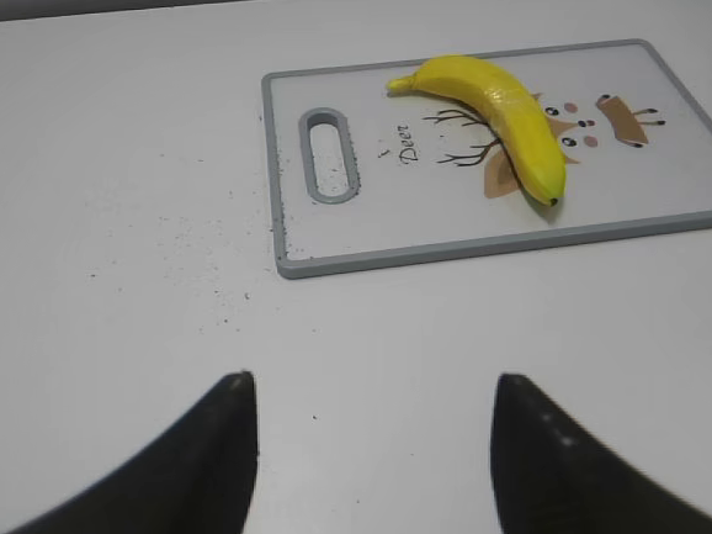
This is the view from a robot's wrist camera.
Looking at this photo, what's the depth of pixel (116, 5)? Use a full sentence.
=> The image puts pixel (116, 5) at a depth of 26.3 inches.
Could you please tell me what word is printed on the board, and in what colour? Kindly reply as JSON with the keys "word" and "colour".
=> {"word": "Deer", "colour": "black"}
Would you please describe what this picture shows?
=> A yellow banana lies on a white, grey-edged cutting board decorated with a cartoon deer, on a white surface with dark specks, with two dark gripper fingers in the foreground.
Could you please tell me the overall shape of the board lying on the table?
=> Rectangular with rounded corners
